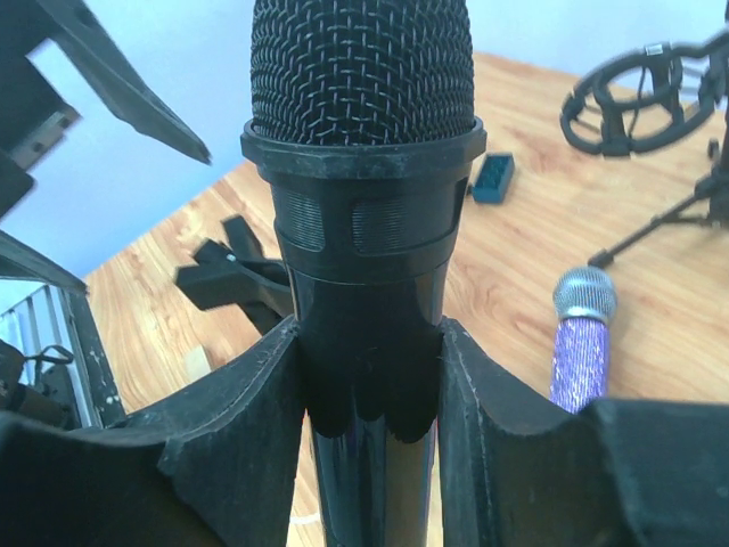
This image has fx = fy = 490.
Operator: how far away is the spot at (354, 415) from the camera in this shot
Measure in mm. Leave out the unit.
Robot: 124
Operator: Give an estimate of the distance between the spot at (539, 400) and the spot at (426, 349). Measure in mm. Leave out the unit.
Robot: 41
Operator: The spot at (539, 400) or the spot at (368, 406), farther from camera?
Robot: spot at (368, 406)
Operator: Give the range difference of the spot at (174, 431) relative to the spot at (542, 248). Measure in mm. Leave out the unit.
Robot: -419
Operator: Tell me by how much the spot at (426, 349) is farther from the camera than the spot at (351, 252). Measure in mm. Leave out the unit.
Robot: 20
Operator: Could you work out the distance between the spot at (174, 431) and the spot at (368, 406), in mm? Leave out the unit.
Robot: 62
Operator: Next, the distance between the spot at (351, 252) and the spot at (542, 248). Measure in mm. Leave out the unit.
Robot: 428
